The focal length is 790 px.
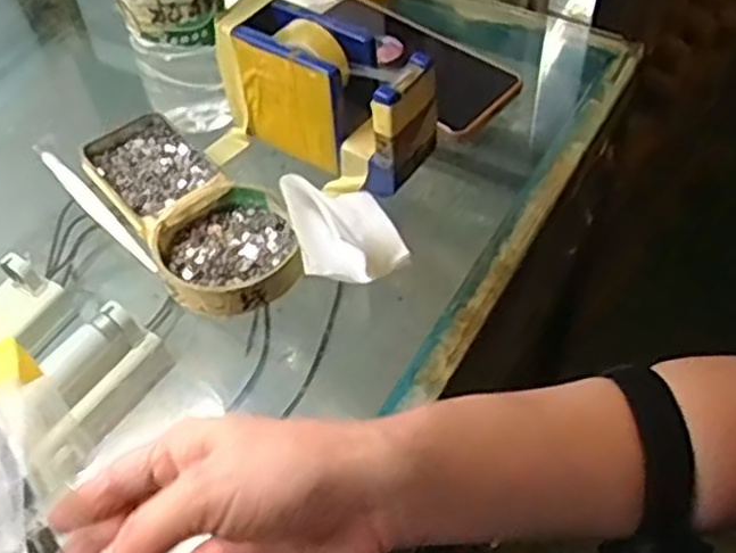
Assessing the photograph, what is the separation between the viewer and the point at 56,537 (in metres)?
0.338

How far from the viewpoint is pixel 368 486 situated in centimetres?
28.3

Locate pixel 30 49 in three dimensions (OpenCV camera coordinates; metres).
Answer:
(-0.384, -0.258, 0.904)

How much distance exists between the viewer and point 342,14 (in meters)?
0.616

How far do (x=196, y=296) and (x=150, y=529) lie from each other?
166mm

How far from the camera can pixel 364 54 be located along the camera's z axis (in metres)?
0.458

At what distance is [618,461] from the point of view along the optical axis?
0.313m

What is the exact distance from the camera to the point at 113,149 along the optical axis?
52.2 centimetres

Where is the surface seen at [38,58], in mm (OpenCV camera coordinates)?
(-382, -252, 921)

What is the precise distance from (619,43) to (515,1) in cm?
10.1

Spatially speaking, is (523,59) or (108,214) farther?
(523,59)

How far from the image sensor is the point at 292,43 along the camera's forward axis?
45.4 centimetres

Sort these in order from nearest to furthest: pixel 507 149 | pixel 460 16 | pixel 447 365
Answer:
pixel 447 365, pixel 460 16, pixel 507 149

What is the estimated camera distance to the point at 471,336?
42.7 centimetres

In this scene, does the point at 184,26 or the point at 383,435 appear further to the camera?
the point at 184,26

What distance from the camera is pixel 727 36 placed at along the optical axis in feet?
3.469

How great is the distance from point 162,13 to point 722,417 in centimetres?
36.7

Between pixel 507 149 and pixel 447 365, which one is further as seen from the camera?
pixel 507 149

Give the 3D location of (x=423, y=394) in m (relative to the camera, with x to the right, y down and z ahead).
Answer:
(0.029, 0.061, 0.405)

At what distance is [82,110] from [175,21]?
1.915 ft

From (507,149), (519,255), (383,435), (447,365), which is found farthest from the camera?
(507,149)

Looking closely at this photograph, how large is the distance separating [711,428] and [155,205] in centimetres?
33.9

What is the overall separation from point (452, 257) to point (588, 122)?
360 mm
